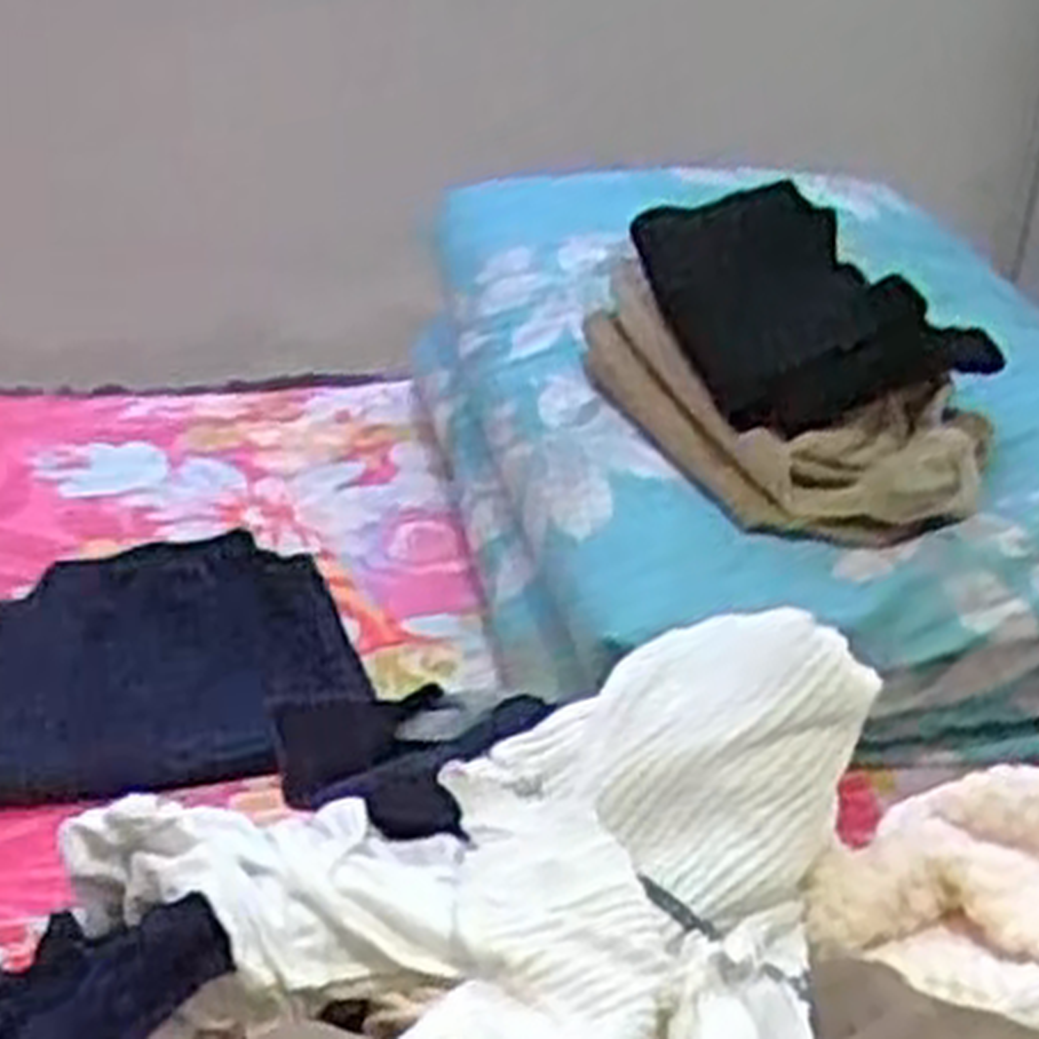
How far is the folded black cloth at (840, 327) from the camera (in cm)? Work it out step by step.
Edges: (718, 412), (982, 329)
Physical size ≈ 17.8 cm
Apparent size = √((982 − 718)² + (412 − 329)²) = 277 px
Focal length ≈ 1700 px
Distance from the camera = focal length × physical size / apparent size = 1700 × 17.8 / 277 = 109.2 cm
